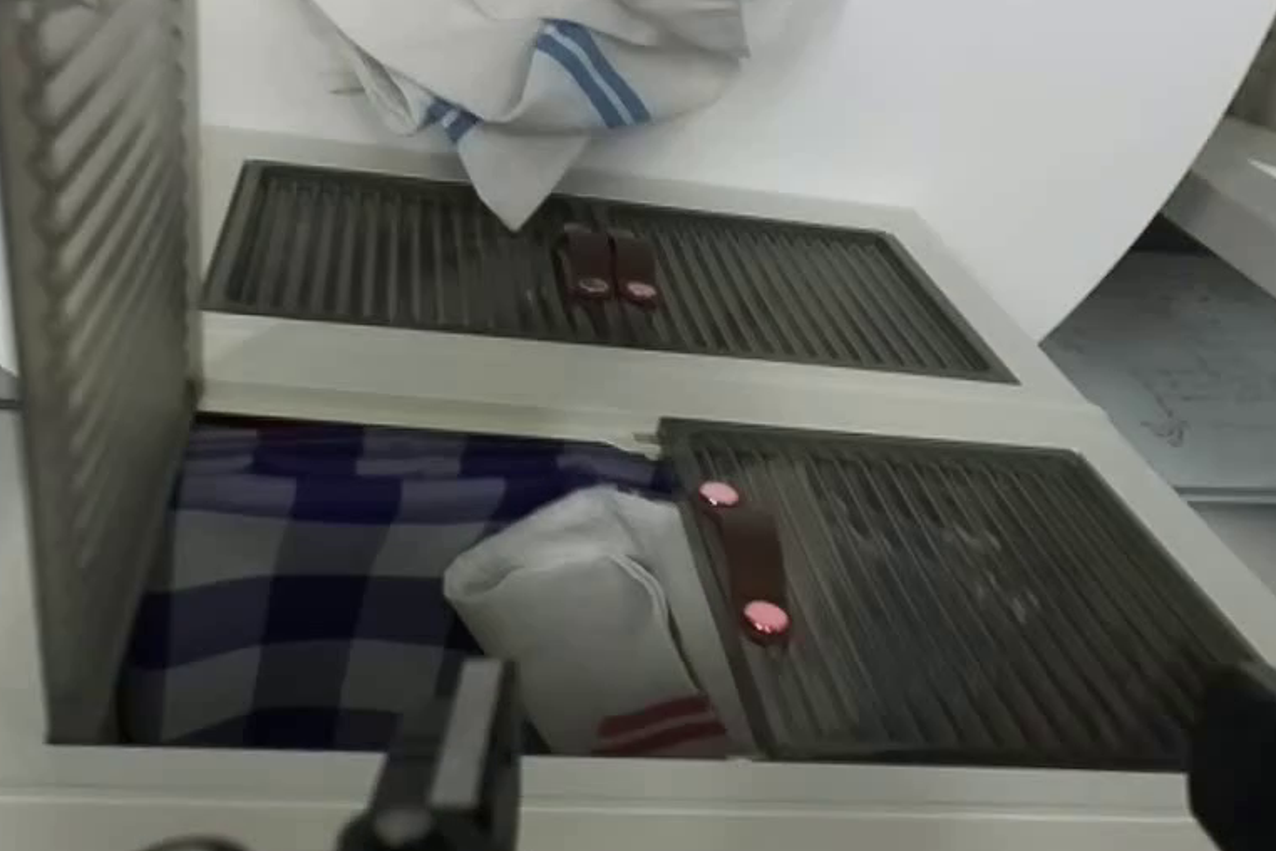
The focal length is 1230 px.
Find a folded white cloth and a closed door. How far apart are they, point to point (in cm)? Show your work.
Folded white cloth: at (588, 612), depth: about 51.5 cm
Closed door: at (953, 583), depth: about 46.1 cm
Difference in the image plane: about 13.9 cm
Depth difference = 51.5 - 46.1 = 5.4 cm
Total distance = sqrt(difference in the image plane^2 + depth difference^2) = sqrt(13.9^2 + 5.4^2) = 14.9 cm
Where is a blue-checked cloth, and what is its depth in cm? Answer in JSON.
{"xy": [300, 577], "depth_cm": 51.0}
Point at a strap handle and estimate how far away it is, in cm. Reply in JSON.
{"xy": [754, 555], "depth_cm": 45.6}
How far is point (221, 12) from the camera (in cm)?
68.2
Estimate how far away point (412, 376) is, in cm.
52.5
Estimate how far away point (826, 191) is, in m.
0.79
